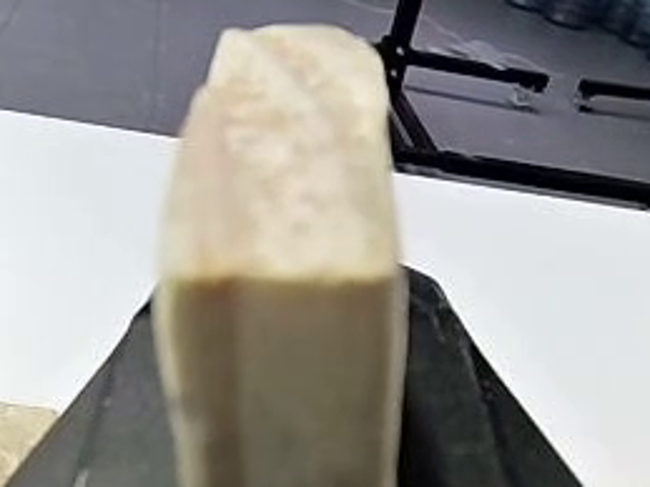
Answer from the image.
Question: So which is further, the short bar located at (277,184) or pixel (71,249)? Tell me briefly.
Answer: Pixel (71,249) lies farther out.

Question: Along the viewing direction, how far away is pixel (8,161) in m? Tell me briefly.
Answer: Estimated at 0.314 meters.

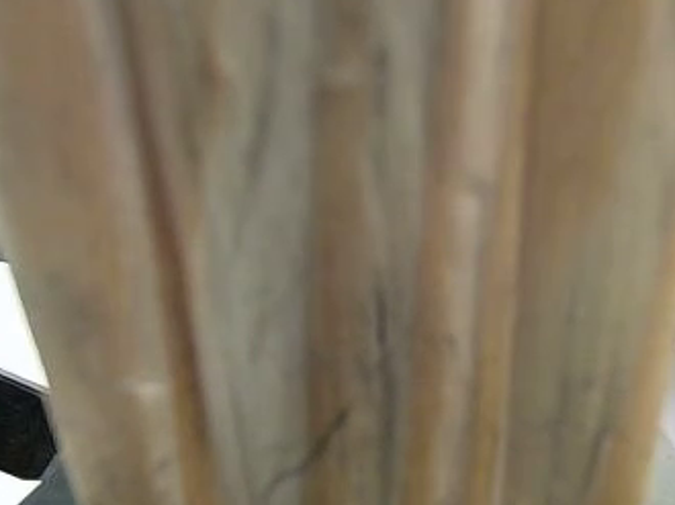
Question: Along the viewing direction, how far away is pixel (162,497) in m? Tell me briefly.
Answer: Estimated at 0.055 meters.

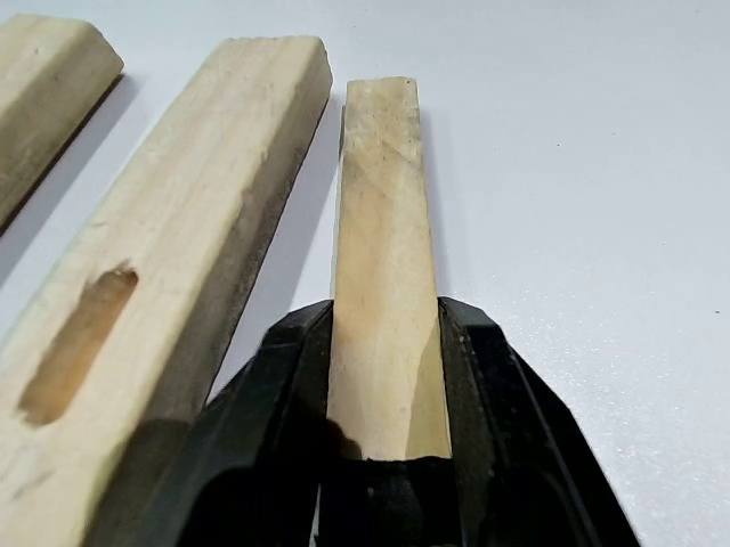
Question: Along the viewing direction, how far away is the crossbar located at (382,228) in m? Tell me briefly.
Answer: Estimated at 0.109 meters.

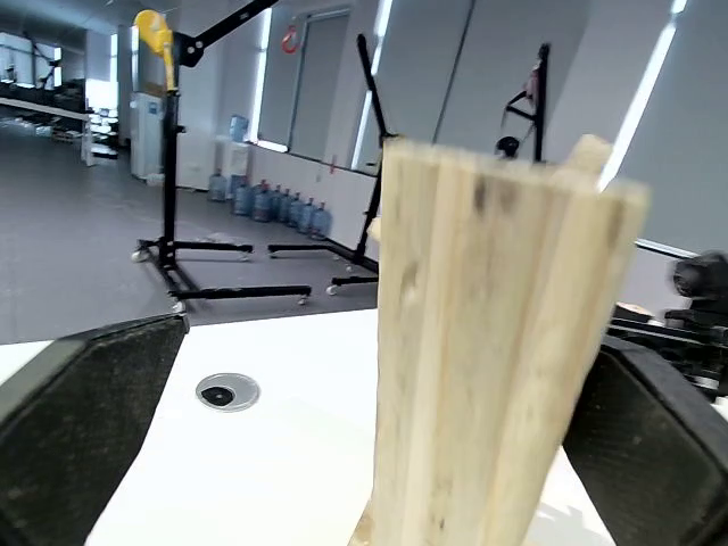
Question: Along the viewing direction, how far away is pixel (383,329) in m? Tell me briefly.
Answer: Estimated at 0.074 meters.

